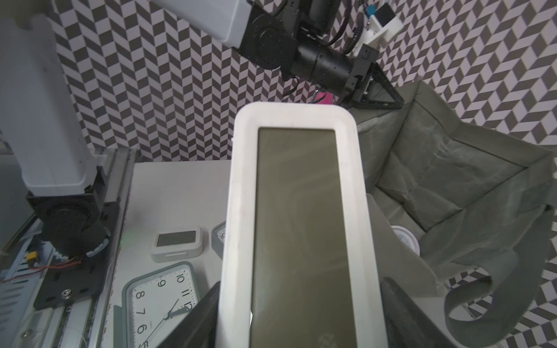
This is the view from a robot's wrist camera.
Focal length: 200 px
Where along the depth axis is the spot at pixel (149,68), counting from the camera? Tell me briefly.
The spot at pixel (149,68) lies at roughly 18.8 inches from the camera.
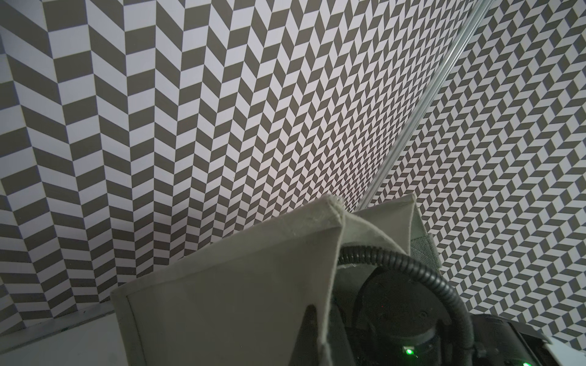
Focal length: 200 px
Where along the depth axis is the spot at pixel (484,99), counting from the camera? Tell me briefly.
The spot at pixel (484,99) lies at roughly 23.2 inches from the camera.
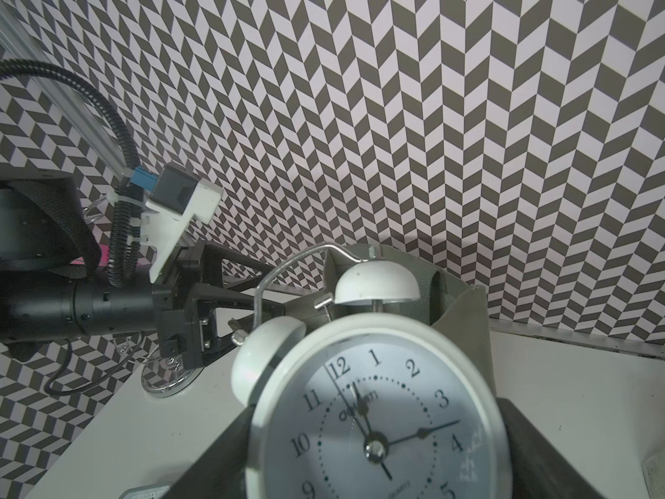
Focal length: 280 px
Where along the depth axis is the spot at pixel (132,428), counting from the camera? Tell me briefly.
The spot at pixel (132,428) lies at roughly 21.8 inches from the camera.
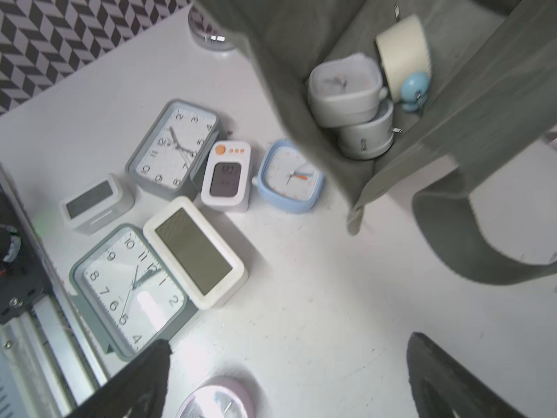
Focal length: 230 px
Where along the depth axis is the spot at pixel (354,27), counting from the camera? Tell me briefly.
The spot at pixel (354,27) lies at roughly 13.0 inches from the camera.
